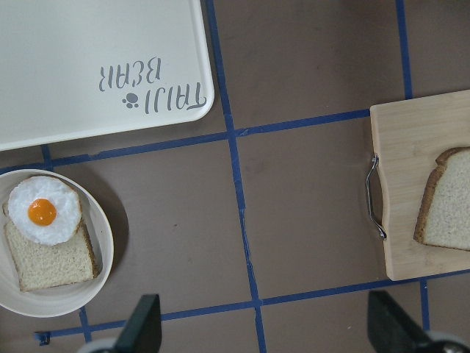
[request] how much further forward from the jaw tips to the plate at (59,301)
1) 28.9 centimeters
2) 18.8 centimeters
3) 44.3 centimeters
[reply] 1
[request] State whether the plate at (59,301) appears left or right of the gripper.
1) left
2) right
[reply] 1
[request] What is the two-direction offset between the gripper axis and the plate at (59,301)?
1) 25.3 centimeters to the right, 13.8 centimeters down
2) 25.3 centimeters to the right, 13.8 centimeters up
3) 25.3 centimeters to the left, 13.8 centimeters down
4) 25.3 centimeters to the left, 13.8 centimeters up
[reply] 3
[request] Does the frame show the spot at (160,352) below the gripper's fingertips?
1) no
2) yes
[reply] 2
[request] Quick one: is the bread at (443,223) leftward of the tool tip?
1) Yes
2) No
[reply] 2
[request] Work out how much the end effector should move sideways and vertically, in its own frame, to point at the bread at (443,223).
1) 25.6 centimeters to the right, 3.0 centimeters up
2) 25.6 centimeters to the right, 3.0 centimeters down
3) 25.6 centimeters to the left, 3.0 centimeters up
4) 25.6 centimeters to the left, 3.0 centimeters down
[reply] 2
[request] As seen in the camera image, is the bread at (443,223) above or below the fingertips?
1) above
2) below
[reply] 1
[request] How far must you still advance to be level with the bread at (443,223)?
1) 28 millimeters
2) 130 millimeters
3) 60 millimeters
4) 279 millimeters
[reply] 4
